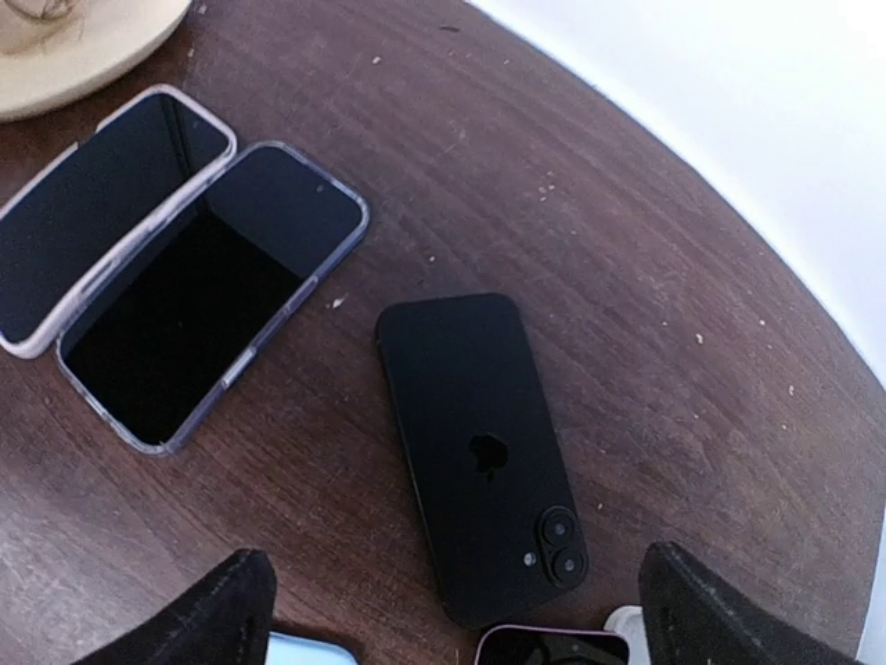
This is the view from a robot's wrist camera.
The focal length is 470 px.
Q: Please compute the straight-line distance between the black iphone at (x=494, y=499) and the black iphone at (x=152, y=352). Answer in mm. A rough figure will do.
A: Straight line: 155 mm.
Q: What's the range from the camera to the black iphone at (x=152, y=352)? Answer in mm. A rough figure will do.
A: Approximately 164 mm.
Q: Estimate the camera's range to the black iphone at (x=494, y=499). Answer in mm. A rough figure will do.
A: About 192 mm.
